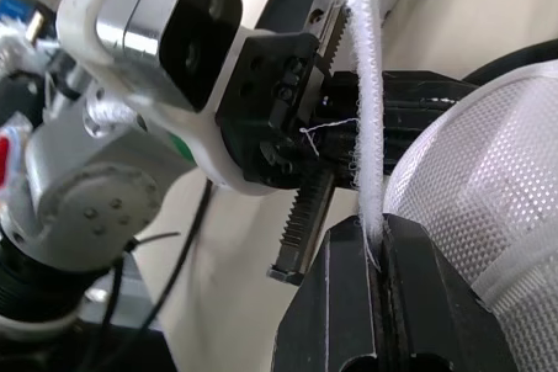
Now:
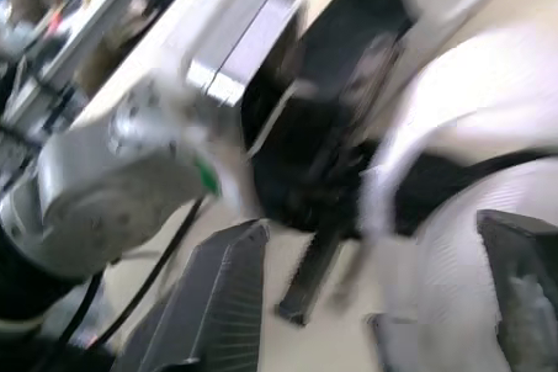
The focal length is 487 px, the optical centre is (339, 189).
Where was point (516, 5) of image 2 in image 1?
out of view
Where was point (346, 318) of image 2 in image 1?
hidden
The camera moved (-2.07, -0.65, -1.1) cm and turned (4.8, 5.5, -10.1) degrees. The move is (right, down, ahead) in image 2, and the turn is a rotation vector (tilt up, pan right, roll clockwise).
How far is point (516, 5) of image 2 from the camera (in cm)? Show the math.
In image 1: out of view, so can't triangulate
Estimated depth ≈ 23.5 cm
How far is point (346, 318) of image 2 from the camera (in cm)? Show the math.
In image 1: hidden, so can't triangulate
Estimated depth ≈ 20.6 cm
